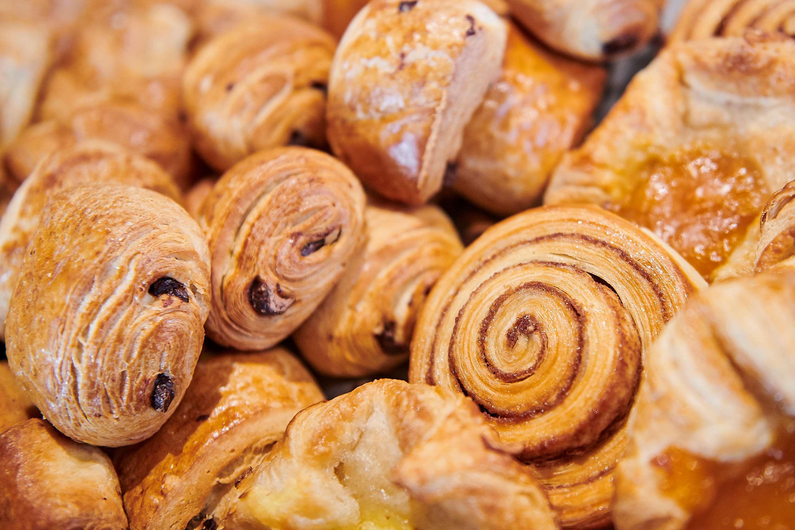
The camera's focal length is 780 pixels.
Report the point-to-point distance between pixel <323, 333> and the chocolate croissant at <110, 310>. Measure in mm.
78

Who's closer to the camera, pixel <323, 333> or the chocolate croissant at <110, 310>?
chocolate croissant at <110, 310>

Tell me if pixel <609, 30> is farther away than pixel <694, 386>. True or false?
True

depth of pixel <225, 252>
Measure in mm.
238

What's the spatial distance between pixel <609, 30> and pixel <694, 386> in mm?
163

